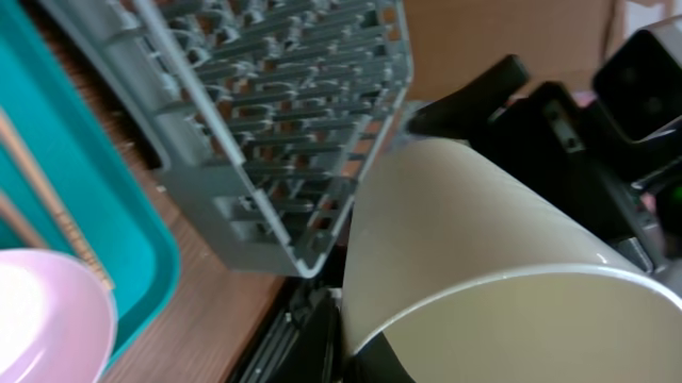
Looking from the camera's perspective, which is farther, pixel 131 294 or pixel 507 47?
pixel 507 47

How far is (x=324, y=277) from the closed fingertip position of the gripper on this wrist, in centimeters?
40.5

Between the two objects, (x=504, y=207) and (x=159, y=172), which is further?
(x=159, y=172)

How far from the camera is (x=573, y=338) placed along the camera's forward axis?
0.10 metres

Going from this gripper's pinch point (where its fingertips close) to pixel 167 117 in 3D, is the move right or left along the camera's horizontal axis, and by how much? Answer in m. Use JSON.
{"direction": "left", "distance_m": 0.128}

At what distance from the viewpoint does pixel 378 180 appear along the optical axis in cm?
12.6

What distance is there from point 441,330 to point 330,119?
402 millimetres

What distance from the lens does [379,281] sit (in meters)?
0.08

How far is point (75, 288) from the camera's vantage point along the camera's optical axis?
0.23 m

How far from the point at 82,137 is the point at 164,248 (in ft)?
0.36

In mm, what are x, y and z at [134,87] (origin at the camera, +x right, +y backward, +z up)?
(-148, -244, 75)

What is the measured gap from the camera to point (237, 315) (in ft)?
1.33

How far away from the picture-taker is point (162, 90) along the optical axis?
0.805 feet

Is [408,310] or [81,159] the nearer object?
[408,310]

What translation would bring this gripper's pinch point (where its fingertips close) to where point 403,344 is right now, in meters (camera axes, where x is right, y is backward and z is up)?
(0.022, -0.025, -0.019)

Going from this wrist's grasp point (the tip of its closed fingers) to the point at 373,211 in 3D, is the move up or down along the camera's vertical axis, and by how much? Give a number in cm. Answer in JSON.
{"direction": "up", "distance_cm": 2.8}

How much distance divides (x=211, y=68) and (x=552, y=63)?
69.2 cm

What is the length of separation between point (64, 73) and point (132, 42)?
0.185ft

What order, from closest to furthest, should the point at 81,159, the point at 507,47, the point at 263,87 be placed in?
the point at 81,159, the point at 263,87, the point at 507,47

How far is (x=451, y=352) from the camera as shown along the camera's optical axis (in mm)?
120

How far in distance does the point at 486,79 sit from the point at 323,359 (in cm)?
19.5

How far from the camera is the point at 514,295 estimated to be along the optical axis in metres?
0.12

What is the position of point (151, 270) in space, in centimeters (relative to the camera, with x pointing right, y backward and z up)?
(-17.1, -30.8, -7.0)

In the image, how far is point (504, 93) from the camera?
0.20 m

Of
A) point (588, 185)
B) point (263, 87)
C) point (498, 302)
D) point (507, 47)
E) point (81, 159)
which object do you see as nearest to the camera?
point (498, 302)

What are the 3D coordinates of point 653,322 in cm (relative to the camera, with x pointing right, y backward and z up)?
(7.5, -8.3, -3.2)

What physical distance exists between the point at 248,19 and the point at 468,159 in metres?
0.36
